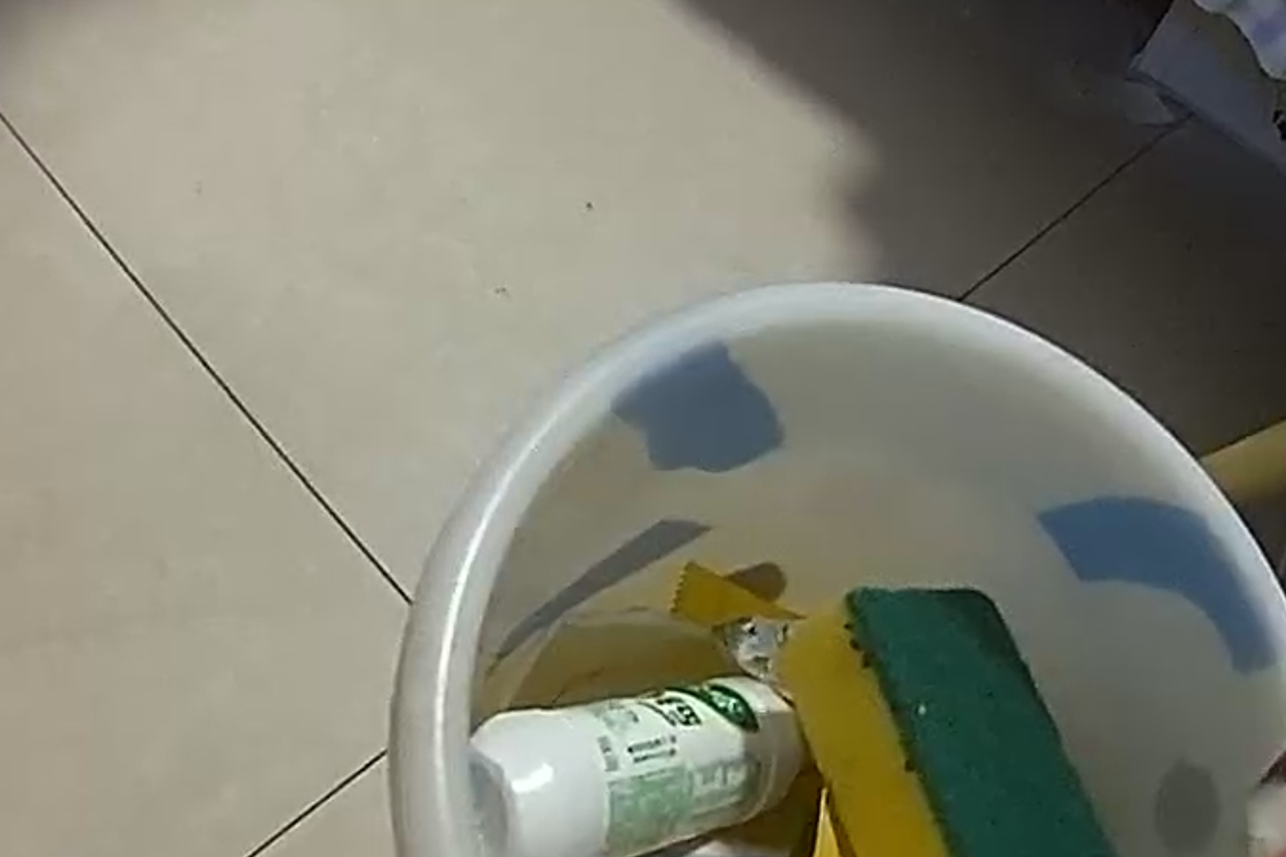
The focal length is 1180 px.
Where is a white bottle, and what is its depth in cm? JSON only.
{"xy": [580, 787], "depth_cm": 24.5}
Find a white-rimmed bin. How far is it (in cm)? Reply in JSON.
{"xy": [844, 435], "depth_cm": 25.2}
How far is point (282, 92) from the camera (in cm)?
62.4
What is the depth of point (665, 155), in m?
0.647
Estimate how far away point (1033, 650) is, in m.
0.274
